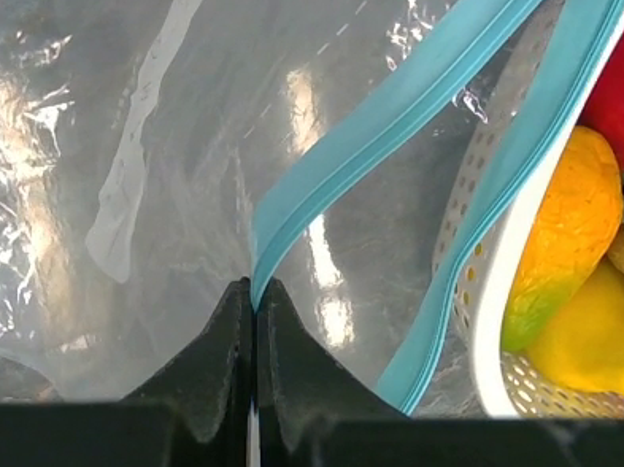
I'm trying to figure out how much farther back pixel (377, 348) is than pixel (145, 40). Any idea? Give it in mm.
82 mm
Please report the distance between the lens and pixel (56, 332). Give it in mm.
279 mm
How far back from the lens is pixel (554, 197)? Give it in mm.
266 mm
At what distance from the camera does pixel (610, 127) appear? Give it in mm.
275 mm
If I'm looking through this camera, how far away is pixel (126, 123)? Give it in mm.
262 mm
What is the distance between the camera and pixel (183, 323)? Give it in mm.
298 mm
